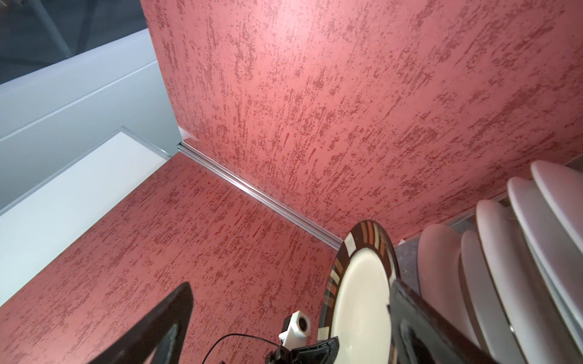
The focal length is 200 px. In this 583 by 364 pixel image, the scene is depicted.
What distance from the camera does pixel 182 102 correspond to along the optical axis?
724 millimetres

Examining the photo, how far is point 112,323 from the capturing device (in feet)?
1.965

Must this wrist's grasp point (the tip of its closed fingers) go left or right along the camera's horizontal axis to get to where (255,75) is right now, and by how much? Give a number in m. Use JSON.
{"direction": "left", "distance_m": 0.080}

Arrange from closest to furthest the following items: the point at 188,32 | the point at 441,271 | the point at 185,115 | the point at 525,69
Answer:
the point at 441,271
the point at 525,69
the point at 188,32
the point at 185,115

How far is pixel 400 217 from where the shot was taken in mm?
623

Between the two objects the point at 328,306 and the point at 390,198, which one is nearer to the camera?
the point at 328,306

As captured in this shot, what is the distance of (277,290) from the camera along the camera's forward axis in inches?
29.34

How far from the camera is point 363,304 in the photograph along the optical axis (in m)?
0.252

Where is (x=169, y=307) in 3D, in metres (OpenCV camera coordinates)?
(-0.046, 0.047, 0.079)

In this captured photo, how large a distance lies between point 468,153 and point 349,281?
350mm

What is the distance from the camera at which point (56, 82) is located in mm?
1323

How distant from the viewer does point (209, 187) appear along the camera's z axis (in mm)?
889

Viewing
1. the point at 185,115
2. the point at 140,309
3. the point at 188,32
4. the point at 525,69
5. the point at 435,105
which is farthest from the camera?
the point at 185,115

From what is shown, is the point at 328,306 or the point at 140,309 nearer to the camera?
the point at 328,306

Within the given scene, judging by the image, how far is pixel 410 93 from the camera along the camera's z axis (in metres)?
0.386

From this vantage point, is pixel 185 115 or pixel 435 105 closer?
pixel 435 105

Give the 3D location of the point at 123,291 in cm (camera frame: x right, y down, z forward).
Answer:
(-51.6, 33.9, 64.2)

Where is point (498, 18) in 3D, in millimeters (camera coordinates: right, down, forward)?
(288, -203, 279)

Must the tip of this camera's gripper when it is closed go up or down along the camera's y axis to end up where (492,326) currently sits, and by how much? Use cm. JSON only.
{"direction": "down", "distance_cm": 6.7}

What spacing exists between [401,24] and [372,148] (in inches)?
9.51

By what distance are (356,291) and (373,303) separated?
0.050 metres

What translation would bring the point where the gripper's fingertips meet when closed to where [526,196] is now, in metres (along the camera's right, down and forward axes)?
(0.185, -0.036, 0.064)

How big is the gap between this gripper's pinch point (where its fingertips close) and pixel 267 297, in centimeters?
72.7

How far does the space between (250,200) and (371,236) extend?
712 mm

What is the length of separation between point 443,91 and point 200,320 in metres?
0.843

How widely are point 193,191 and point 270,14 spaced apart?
68.6cm

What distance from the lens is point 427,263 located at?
0.712ft
